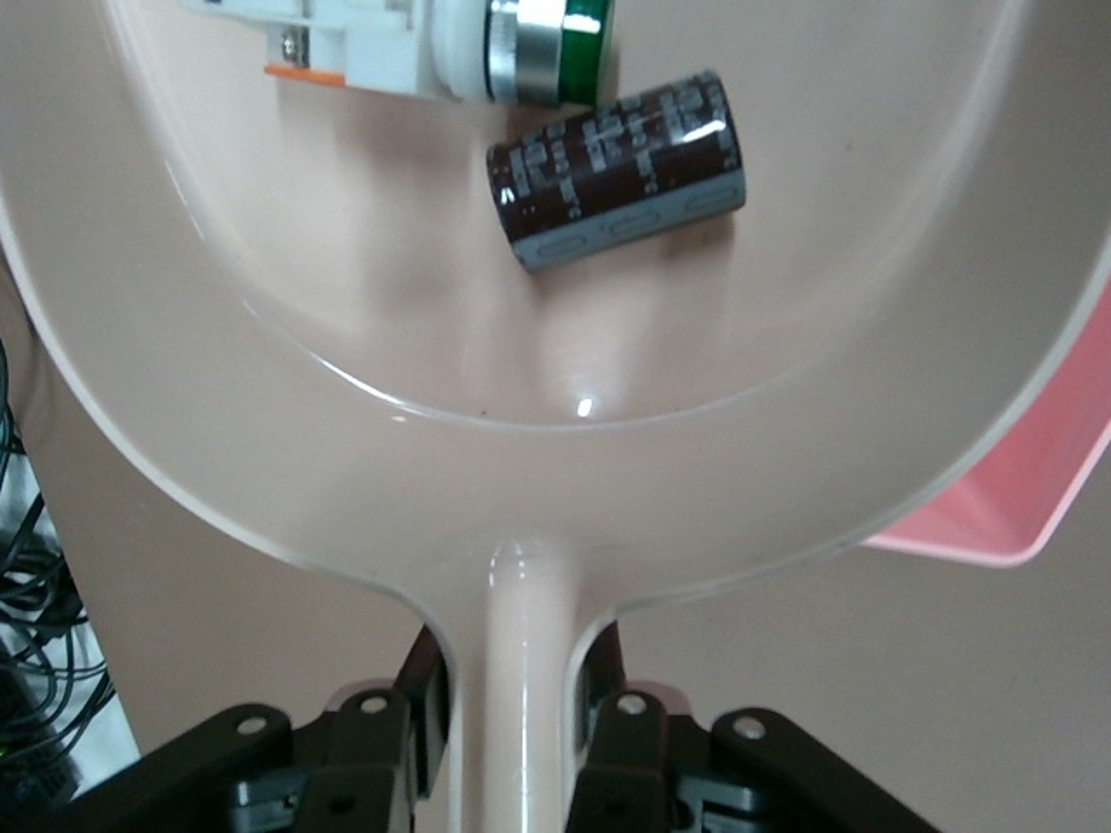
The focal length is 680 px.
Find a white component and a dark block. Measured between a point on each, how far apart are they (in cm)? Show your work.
White component: pixel (389, 44), depth ≈ 14.7 cm
Dark block: pixel (617, 169), depth ≈ 16.0 cm
Offset across the image ≈ 5.6 cm
Depth offset = 16.0 - 14.7 = 1.3 cm
Distance = √(offset across the image² + depth offset²) = √(5.6² + 1.3²) = 5.7 cm
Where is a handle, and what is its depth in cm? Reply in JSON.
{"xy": [521, 677], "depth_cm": 13.0}
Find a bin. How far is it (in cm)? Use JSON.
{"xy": [1025, 497], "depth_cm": 28.2}
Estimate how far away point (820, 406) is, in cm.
16.8
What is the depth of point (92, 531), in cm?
46.1
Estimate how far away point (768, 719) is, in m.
0.110
